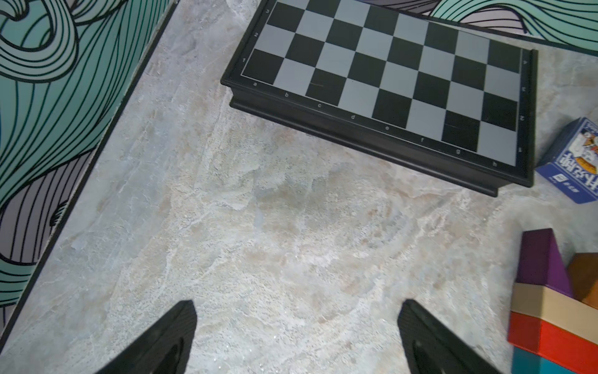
What two moves in the plane perpendicular to the gripper's axis would put the TCP in line with the chessboard at <388, 74>?
1. left: 113 millimeters and up: 92 millimeters
2. right: 113 millimeters and down: 92 millimeters
3. left: 113 millimeters and down: 92 millimeters
4. right: 113 millimeters and up: 92 millimeters

4

How far ahead, along the approach direction, is the chessboard at <388, 74> from the gripper fingers?
1. 108 millimeters
2. 224 millimeters

2

